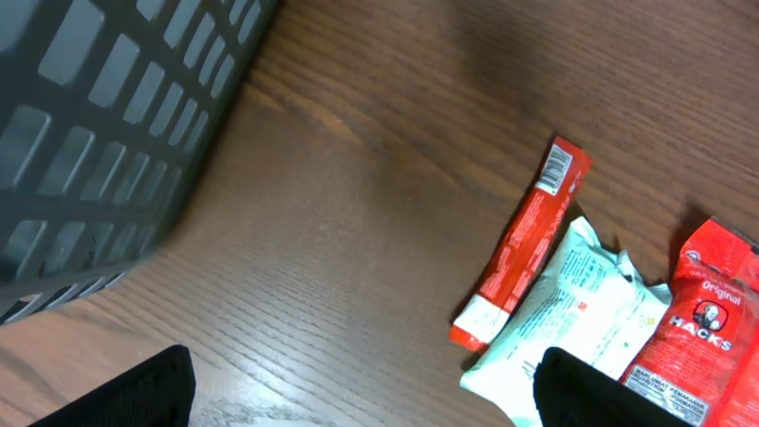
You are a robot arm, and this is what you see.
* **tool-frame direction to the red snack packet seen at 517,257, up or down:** down
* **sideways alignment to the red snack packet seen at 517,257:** right 104 millimetres
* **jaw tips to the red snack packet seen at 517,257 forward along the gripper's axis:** 162 millimetres
